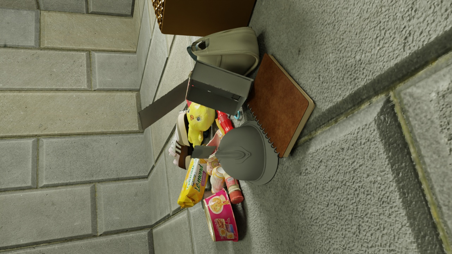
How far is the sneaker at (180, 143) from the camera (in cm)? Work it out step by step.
Edge pixels: (186, 115), (173, 163)
Physical size parallel to the image plane ≈ 21.1 cm
Apparent size = √((186 − 173)² + (163 − 115)²) = 50 px
Focal length ≈ 320 px
Distance from the camera = focal length × physical size / apparent size = 320 × 21.1 / 50 = 135.0 cm
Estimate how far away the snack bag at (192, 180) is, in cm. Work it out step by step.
Edge pixels: (202, 158), (187, 207)
Physical size parallel to the image plane ≈ 19.7 cm
Apparent size = √((202 − 187)² + (207 − 158)²) = 51 px
Distance from the camera = focal length × physical size / apparent size = 320 × 19.7 / 51 = 123.6 cm
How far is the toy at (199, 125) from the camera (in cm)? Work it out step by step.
Edge pixels: (193, 102), (193, 147)
Physical size parallel to the image plane ≈ 17.1 cm
Apparent size = 147 − 102 = 45 px
Distance from the camera = focal length × physical size / apparent size = 320 × 17.1 / 45 = 121.6 cm
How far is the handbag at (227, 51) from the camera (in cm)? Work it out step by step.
Edge pixels: (187, 50), (259, 50)
Physical size parallel to the image plane ≈ 20.4 cm
Apparent size = 259 − 187 = 72 px
Distance from the camera = focal length × physical size / apparent size = 320 × 20.4 / 72 = 90.7 cm
